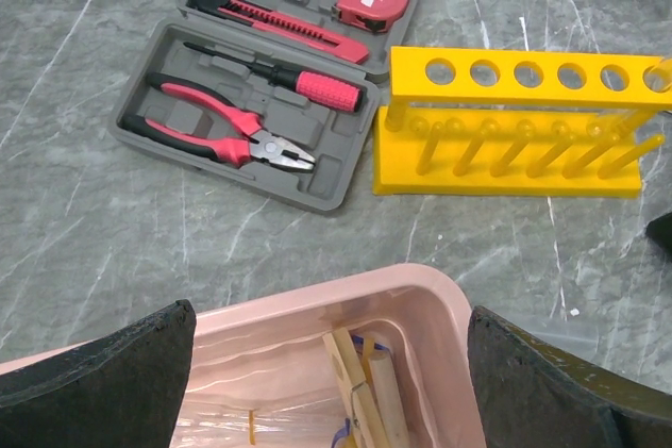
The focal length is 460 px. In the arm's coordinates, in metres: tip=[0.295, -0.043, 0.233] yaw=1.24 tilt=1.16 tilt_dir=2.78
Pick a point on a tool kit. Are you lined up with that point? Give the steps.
Tool kit: at (249, 101)
Spot straight below the gripper: (322, 355)
Offset right in the image ≈ -0.069 m
Offset up in the image ≈ 0.209 m
Image right, in the arm's axes = (cos(yaw), sin(yaw)) = (cos(1.24), sin(1.24)) = (0.325, 0.946)
Image up, in the arm's axes = (-sin(yaw), cos(yaw)) = (-0.946, 0.325)
Move = offset right · image right + offset up · image up = -0.069 · (0.325, 0.946) + 0.209 · (-0.946, 0.325) = (-0.220, 0.003) m
Goal = tip + move = (0.295, -0.043) + (-0.220, 0.003) = (0.075, -0.040) m
Length of the move = √((-0.220)² + 0.003²) = 0.220 m
Lined up (within 0.02 m)? 0.220 ≥ 0.02, so no
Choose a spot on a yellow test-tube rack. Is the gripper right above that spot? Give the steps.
Yellow test-tube rack: at (452, 151)
Spot straight below the gripper: (322, 355)
Offset right in the image ≈ 0.105 m
Offset up in the image ≈ 0.170 m
Image right, in the arm's axes = (cos(yaw), sin(yaw)) = (cos(1.24), sin(1.24)) = (0.325, 0.946)
Image up, in the arm's axes = (-sin(yaw), cos(yaw)) = (-0.946, 0.325)
Move = offset right · image right + offset up · image up = 0.105 · (0.325, 0.946) + 0.170 · (-0.946, 0.325) = (-0.127, 0.155) m
Goal = tip + move = (0.295, -0.043) + (-0.127, 0.155) = (0.168, 0.112) m
Length of the move = √((-0.127)² + 0.155²) = 0.200 m
Lined up (within 0.02 m)? 0.200 ≥ 0.02, so no
